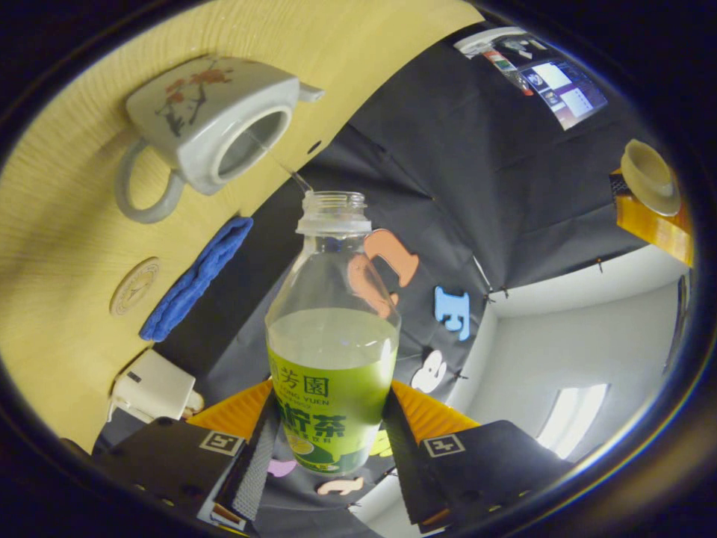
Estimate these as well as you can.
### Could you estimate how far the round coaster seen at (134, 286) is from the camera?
7.8 inches

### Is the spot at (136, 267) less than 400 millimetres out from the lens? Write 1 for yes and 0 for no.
1

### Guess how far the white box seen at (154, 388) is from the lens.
11.9 inches

